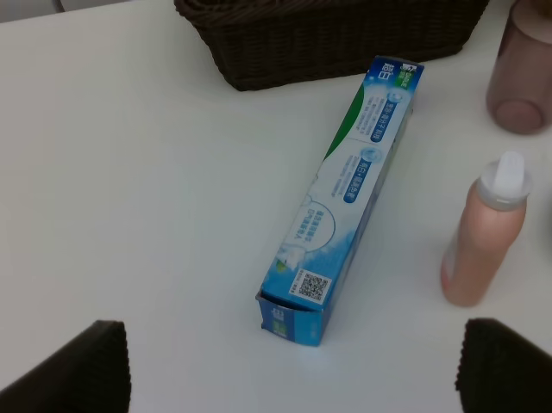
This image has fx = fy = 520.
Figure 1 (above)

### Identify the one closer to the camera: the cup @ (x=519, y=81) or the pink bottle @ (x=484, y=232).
The pink bottle

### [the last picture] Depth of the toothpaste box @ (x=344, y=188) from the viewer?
35.6cm

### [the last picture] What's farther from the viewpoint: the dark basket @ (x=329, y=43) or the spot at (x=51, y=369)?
The dark basket @ (x=329, y=43)

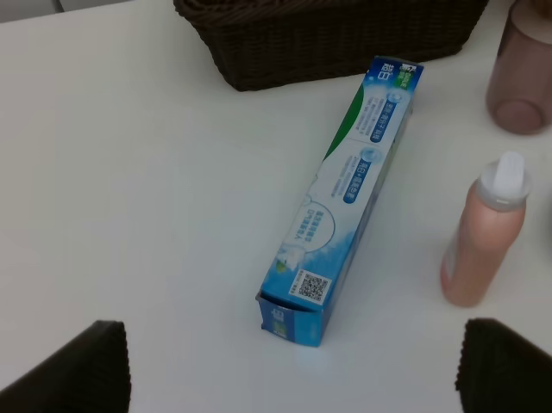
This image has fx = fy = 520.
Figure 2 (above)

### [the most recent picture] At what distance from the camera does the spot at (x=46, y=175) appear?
45.0cm

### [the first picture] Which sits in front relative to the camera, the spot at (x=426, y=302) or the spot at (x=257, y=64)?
The spot at (x=426, y=302)

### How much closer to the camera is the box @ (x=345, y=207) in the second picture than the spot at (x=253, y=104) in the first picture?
14.2cm

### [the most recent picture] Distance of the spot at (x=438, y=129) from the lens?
46.0cm

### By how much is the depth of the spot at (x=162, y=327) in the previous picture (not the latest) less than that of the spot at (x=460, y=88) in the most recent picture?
12.2cm

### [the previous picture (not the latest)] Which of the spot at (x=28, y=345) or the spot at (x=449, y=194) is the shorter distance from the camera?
The spot at (x=28, y=345)

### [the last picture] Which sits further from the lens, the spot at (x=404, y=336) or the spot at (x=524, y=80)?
The spot at (x=524, y=80)

